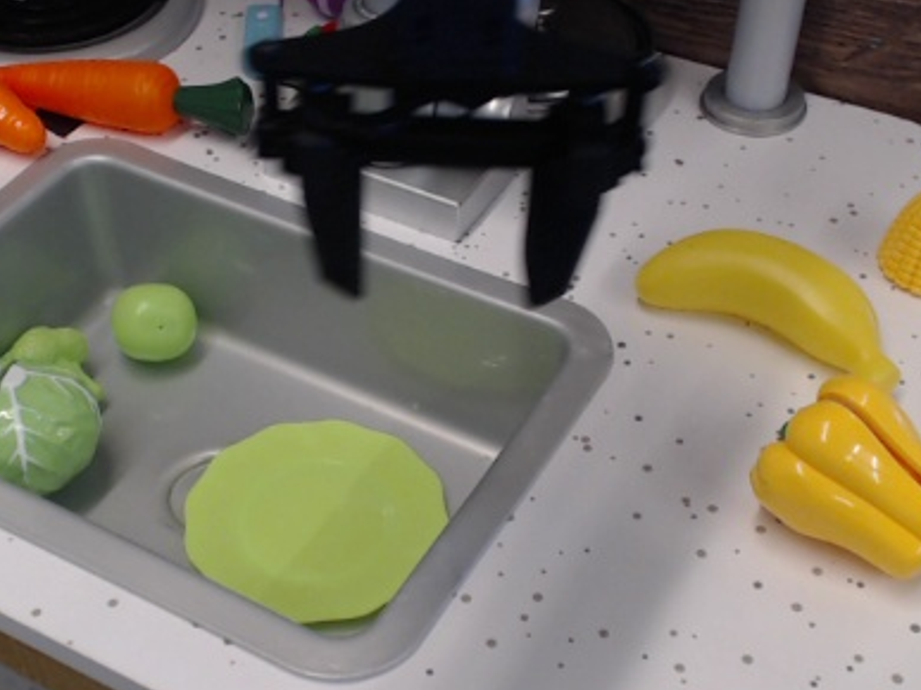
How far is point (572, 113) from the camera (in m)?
0.358
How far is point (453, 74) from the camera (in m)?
0.344
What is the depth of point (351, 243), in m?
0.375
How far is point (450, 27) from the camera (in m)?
0.336
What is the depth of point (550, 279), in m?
0.384
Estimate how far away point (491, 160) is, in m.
0.368
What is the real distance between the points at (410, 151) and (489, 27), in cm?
4.2
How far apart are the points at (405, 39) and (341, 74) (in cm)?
1.9
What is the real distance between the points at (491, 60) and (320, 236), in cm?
6.5
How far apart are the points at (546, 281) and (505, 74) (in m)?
0.062
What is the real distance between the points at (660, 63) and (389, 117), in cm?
6.9
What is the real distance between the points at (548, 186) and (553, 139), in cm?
1.2
